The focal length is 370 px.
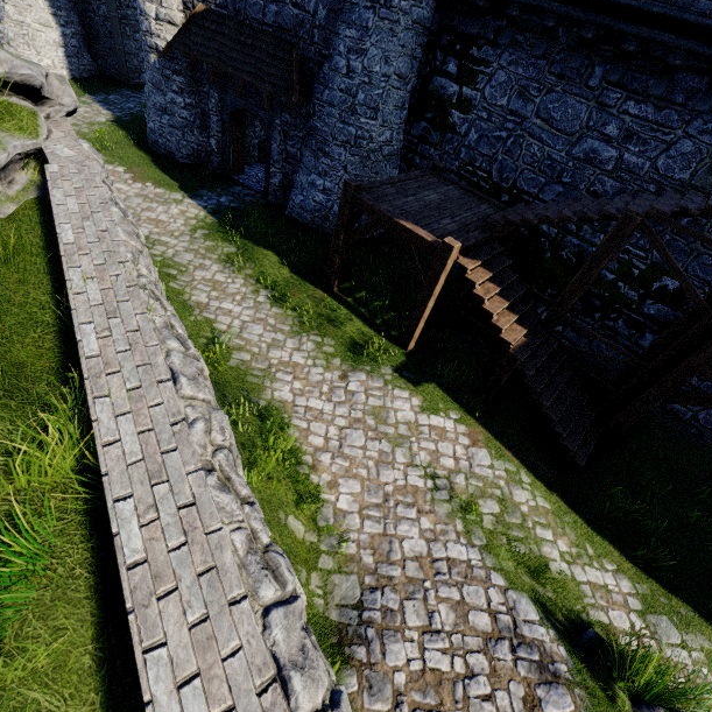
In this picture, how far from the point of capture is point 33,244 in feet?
13.1

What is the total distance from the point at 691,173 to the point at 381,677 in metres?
12.0

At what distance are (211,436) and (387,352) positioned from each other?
6492 mm

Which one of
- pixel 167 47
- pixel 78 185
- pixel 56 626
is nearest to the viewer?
pixel 56 626

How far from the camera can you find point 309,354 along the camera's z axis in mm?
9339

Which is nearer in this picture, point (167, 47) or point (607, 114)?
point (607, 114)

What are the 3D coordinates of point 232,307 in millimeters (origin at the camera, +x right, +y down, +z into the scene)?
(-3348, -1334, 10025)

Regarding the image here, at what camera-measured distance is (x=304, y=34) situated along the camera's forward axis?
11187 mm

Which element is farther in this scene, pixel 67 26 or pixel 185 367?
pixel 67 26

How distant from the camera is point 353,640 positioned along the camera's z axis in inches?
209

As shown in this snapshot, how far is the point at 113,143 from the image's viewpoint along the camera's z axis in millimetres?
15562

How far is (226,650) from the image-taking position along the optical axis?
174 centimetres

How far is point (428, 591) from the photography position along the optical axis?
19.4 ft

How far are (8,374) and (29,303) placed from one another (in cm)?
100

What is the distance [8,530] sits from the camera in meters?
2.10

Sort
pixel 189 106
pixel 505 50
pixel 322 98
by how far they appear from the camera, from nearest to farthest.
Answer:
pixel 505 50
pixel 322 98
pixel 189 106

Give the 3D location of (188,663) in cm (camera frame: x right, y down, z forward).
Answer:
(-75, 137, 168)

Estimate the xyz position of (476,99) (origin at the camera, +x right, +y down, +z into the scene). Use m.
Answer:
(3.60, -7.71, 11.11)

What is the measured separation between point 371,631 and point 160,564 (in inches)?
184

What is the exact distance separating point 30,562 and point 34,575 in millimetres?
73

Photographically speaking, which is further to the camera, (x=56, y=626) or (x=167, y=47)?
(x=167, y=47)

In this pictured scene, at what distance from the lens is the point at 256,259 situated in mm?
11614

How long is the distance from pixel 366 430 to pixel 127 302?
5800 millimetres
